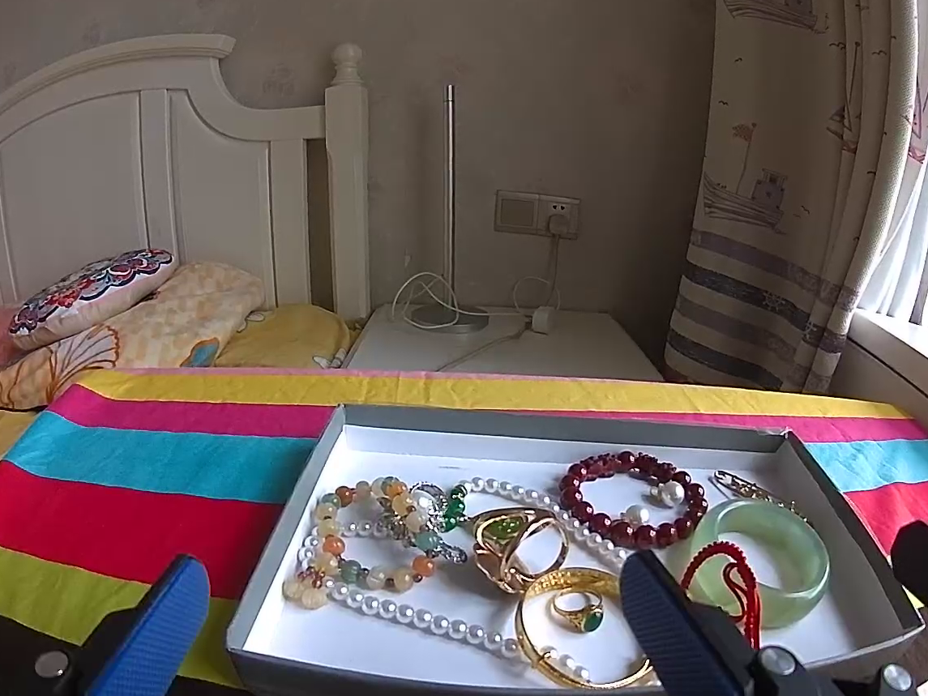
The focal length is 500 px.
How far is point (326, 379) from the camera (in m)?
0.387
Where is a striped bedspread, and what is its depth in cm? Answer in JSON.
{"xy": [139, 467], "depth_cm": 28.2}
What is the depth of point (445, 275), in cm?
95.9
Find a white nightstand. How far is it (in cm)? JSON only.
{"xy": [585, 343], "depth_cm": 85.8}
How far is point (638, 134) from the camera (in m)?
0.833
